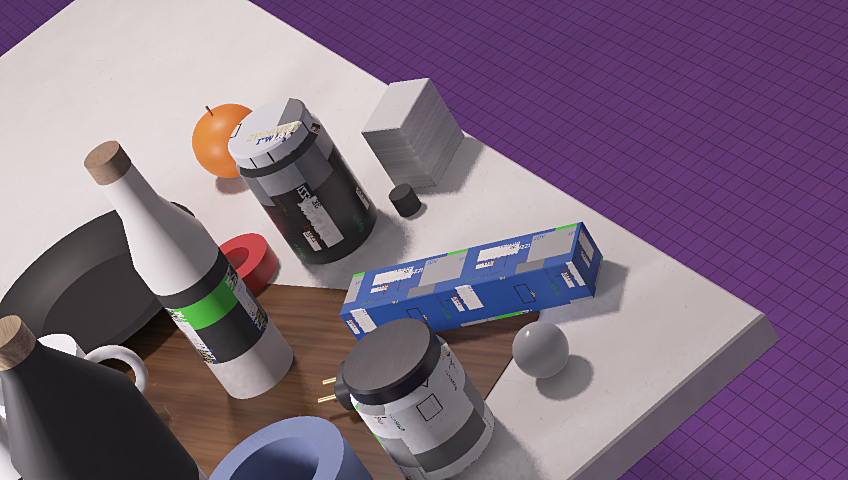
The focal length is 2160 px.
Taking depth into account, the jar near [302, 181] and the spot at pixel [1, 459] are 1 foot apart.
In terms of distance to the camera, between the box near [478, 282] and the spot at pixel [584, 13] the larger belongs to the spot at pixel [584, 13].
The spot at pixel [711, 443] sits 8 feet from the camera.
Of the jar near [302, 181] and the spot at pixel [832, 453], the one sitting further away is the spot at pixel [832, 453].
